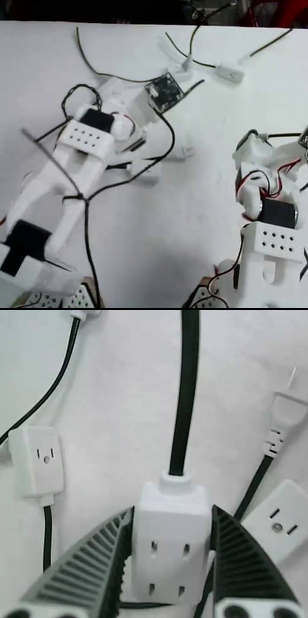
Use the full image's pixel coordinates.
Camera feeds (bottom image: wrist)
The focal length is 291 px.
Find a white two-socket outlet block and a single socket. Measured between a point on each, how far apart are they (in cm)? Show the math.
White two-socket outlet block: at (170, 550), depth ≈ 11.0 cm
Single socket: at (39, 462), depth ≈ 18.5 cm
Difference in the image plane ≈ 8.5 cm
Depth difference = 18.5 - 11.0 = 7.5 cm
Straight-line distance = √(difference in the image plane² + depth difference²) = √(8.5² + 7.5²) = 11.3 cm
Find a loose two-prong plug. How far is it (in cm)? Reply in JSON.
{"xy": [291, 408], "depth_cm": 15.8}
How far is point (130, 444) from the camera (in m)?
0.182
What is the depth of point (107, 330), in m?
0.179
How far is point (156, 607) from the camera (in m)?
0.185
